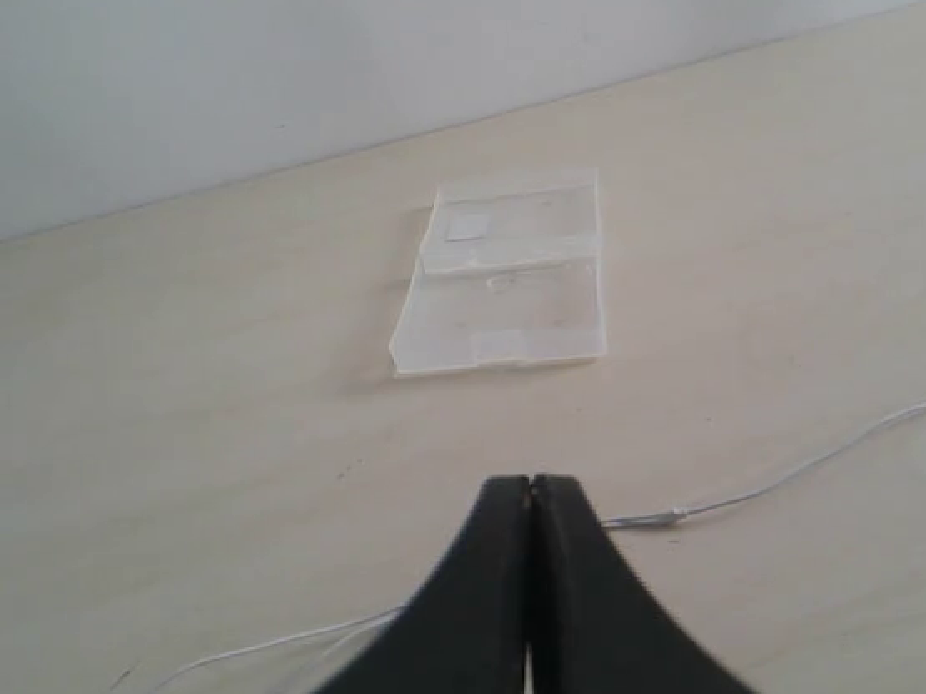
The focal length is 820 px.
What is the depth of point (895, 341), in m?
0.382
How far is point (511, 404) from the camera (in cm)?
39.2
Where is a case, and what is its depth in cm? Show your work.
Pixel: (503, 272)
Opposite edges: (410, 279), (601, 264)
Apparent size = √((601 - 410)² + (279 - 264)²) = 192 px
Actual size ≈ 11.6 cm
Distance from the camera = focal length · actual size / apparent size = 820 · 11.6 / 192 = 49.5 cm
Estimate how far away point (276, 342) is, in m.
0.469
